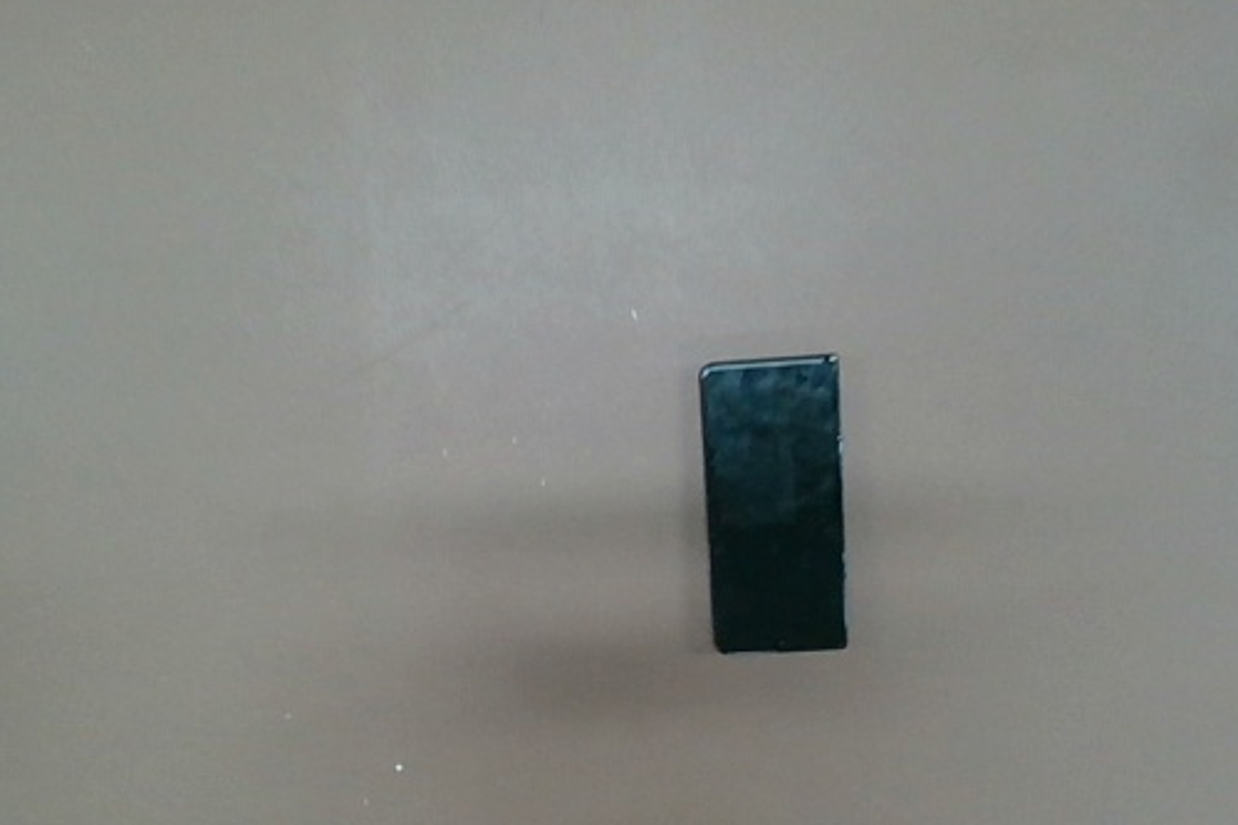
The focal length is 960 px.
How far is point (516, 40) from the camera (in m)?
0.475
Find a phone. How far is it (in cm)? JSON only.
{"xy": [771, 412], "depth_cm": 50.2}
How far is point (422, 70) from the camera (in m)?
0.479
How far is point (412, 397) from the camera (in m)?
0.508
